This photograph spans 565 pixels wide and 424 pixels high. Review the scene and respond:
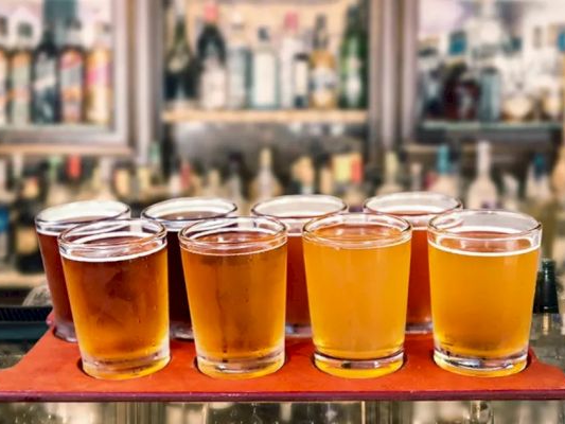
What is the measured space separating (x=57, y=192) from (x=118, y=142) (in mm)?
337

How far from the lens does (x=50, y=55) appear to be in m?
2.93

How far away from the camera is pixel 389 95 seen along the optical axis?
2.73 meters

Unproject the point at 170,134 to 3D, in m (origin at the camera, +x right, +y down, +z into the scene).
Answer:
(-0.36, -0.25, 2.91)

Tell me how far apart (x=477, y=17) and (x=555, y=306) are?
202cm

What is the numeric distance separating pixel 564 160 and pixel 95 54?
153 cm

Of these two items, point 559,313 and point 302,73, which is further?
point 302,73

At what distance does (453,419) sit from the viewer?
89cm

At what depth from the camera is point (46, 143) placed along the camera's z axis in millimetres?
2814

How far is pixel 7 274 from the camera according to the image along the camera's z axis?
9.42 ft

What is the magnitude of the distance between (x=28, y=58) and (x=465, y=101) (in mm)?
1424

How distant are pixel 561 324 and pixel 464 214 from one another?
0.67ft

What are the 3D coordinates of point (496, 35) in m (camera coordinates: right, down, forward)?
(0.69, -0.57, 2.90)

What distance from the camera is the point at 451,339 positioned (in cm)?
88

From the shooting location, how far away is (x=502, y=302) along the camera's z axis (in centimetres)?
85

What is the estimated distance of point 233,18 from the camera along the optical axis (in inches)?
114

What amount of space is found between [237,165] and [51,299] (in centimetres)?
198

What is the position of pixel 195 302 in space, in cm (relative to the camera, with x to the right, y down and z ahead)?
(-8, 9, 87)

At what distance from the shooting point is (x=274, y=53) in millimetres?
2936

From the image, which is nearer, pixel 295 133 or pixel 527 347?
pixel 527 347

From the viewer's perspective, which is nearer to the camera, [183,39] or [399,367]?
[399,367]
